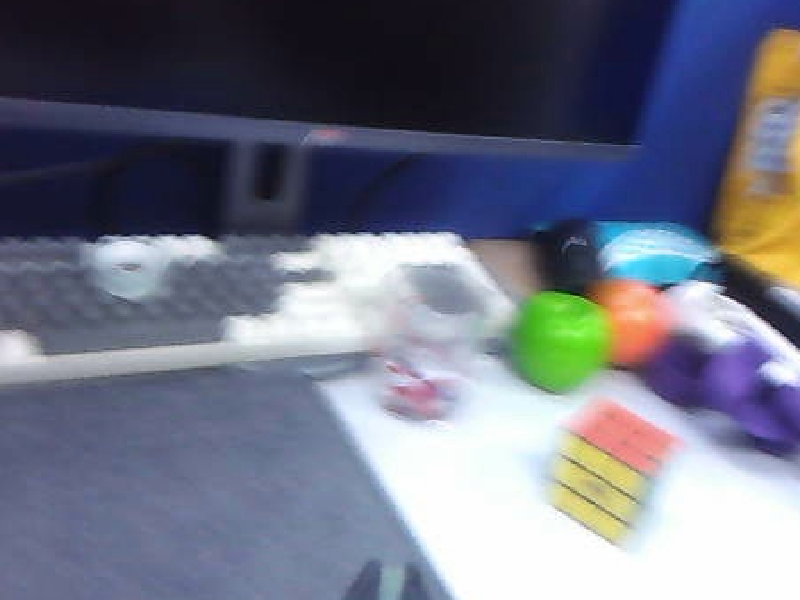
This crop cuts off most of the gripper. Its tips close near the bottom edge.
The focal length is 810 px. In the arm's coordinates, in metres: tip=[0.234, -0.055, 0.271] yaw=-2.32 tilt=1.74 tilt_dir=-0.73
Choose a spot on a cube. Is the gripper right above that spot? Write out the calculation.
Cube: pixel (611, 472)
Where the gripper would land: below the picture
Offset right in the picture ≈ 0.127 m
Offset up in the picture ≈ 0.352 m
Picture right, in the arm's axes = (cos(yaw), sin(yaw)) = (cos(-2.32), sin(-2.32)) = (-0.681, -0.732)
Picture up, in the arm's axes = (-sin(yaw), cos(yaw)) = (0.732, -0.681)
Move = offset right · picture right + offset up · picture up = 0.127 · (-0.681, -0.732) + 0.352 · (0.732, -0.681) = (0.171, -0.333) m
Goal = tip + move = (0.234, -0.055) + (0.171, -0.333) = (0.405, -0.388) m
Distance to move = √(0.171² + (-0.333)²) = 0.374 m
Lined up (within 0.02 m)? 0.374 ≥ 0.02, so no
